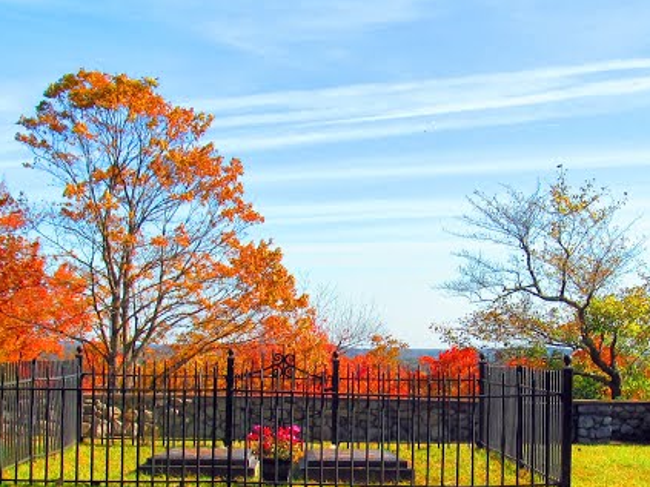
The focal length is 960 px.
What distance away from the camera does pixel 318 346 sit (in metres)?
24.9

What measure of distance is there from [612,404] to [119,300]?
11.0 m

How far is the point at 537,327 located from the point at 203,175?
27.7 ft

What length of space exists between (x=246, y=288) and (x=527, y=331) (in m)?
6.71

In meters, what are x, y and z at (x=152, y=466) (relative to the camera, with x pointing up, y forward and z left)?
(-2.43, 10.33, 1.86)

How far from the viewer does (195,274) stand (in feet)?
70.1

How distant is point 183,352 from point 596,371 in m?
9.46

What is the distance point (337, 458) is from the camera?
10239 mm

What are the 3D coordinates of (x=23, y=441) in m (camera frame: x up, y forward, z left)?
(-2.47, 11.87, 3.71)

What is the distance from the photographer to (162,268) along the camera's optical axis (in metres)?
21.3

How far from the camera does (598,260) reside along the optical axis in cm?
2189

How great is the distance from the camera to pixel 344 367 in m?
18.4

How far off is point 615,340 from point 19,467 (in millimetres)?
14550

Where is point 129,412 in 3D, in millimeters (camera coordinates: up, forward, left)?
(-3044, 17147, 3475)

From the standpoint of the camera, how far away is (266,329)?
2164cm

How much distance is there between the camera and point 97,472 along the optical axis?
11046 mm

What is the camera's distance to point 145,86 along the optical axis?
71.1ft

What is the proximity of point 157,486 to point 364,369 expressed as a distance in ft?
18.8
